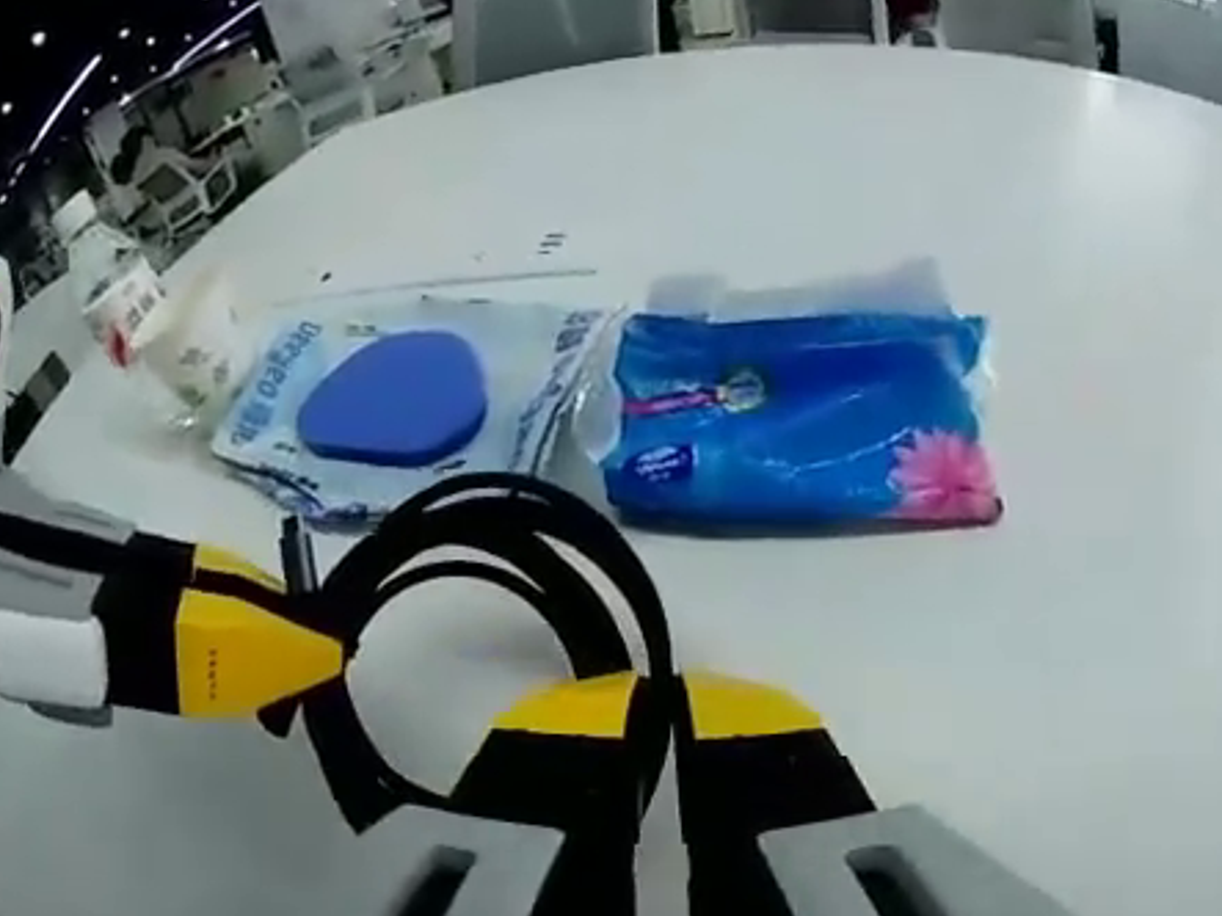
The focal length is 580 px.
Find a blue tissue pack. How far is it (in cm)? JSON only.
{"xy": [804, 417], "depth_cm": 18.4}
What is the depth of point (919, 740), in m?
0.133
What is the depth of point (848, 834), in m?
0.056
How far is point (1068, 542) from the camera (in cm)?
16.2
